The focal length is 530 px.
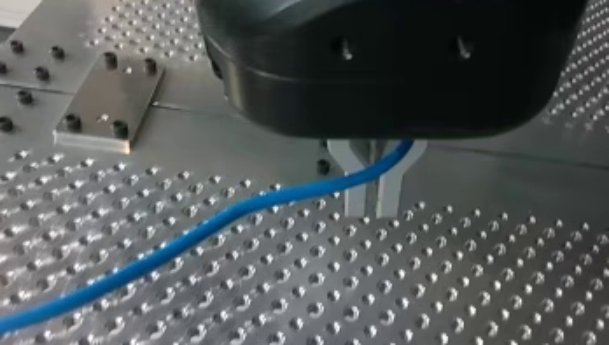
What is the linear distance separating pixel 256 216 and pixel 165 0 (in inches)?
11.20

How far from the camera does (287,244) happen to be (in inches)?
12.65

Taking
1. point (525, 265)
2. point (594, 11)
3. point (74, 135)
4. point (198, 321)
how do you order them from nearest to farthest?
point (198, 321) → point (525, 265) → point (74, 135) → point (594, 11)

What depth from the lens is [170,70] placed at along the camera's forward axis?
0.435m

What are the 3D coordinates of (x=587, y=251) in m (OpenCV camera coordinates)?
(0.190, 0.053, 0.350)

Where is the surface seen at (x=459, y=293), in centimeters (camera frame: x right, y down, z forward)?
(9.2, 7.2, 31.0)

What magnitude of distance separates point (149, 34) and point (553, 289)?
376 millimetres

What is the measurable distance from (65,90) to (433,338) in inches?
12.09

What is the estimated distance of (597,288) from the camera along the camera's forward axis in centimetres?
33.2

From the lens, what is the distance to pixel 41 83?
15.80 inches

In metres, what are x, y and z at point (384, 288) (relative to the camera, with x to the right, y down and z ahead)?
(0.047, 0.068, 0.311)

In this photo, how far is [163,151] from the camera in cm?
36.6

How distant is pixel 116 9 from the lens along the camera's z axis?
19.45 inches

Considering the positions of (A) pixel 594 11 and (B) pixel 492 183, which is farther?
(A) pixel 594 11

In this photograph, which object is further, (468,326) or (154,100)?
(154,100)

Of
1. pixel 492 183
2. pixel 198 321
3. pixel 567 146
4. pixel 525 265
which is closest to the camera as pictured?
pixel 198 321

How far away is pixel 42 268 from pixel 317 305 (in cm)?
14.6

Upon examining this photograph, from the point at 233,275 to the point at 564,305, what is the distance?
19.9 centimetres

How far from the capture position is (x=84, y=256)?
0.297m

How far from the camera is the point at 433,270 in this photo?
1.052 ft

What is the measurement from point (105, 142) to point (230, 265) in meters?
0.128

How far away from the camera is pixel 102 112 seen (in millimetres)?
378

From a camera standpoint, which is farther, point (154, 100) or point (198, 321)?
point (154, 100)
